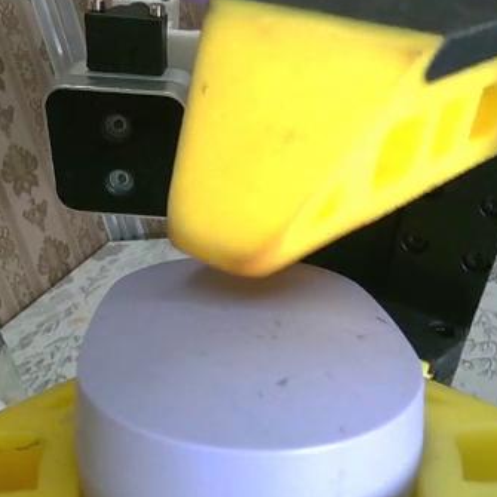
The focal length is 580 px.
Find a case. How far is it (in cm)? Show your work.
Pixel: (249, 408)
Opposite edges: (77, 403), (423, 403)
Size in pixels = 423 - 77 = 346 px
Physical size ≈ 3.5 cm
Distance from the camera = focal length · physical size / size in pixels = 580 · 3.5 / 346 = 5.9 cm
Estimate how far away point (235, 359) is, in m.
0.06
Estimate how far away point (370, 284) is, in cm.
15.7
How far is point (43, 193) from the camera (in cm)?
80.5
